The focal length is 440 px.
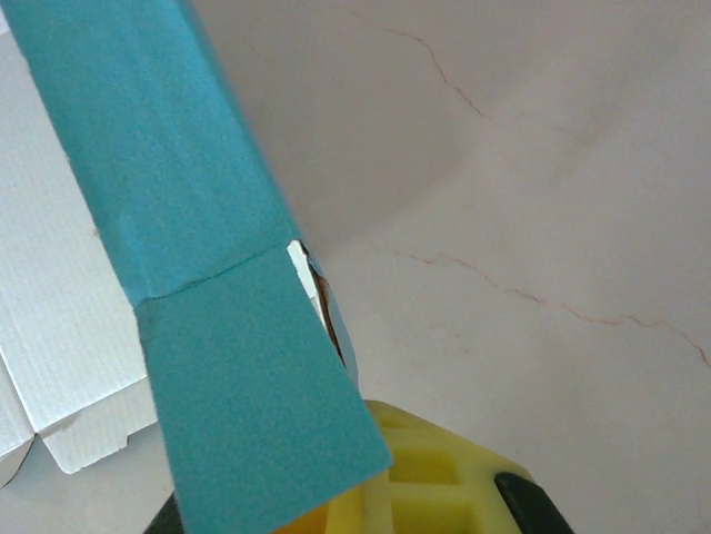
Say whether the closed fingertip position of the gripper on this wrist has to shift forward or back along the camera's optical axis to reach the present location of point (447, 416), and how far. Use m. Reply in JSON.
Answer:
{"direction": "forward", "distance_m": 0.128}

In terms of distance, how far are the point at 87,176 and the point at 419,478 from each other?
7.1 centimetres

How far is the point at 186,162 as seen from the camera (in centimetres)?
6.5

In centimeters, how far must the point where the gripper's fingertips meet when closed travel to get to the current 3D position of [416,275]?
15.6

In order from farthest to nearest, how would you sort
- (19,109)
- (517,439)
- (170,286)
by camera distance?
(19,109)
(517,439)
(170,286)

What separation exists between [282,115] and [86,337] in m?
0.167

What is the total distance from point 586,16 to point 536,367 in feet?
0.844

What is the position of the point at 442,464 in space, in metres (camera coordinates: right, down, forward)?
(0.015, 0.033, 0.072)

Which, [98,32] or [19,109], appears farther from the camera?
[19,109]

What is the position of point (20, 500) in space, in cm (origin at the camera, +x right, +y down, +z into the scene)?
(-15.3, 10.7, 19.9)

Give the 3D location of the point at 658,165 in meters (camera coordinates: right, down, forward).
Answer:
(0.196, -0.065, 0.277)

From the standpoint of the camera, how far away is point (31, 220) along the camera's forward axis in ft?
0.783

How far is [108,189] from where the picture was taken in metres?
0.063

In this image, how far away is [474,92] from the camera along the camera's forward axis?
0.932 feet

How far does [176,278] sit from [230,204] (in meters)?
0.013

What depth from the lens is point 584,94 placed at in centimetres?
29.0

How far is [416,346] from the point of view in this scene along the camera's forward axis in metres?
0.232

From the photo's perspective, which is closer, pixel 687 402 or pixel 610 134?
pixel 687 402

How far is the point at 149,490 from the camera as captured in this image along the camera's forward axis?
8.00 inches

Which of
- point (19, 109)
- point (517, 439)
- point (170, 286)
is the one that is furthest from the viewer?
point (19, 109)

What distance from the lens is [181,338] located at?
0.058 m

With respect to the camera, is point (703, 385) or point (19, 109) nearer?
point (703, 385)

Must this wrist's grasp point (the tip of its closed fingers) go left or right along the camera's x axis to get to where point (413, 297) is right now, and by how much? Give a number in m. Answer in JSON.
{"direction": "right", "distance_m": 0.032}

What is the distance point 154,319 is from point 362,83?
0.256 metres

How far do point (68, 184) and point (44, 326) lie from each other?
0.081m

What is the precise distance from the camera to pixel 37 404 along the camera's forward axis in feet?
0.693

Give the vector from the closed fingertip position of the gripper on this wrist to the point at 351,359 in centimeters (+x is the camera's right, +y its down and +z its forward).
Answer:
(-0.2, 1.4, 13.2)
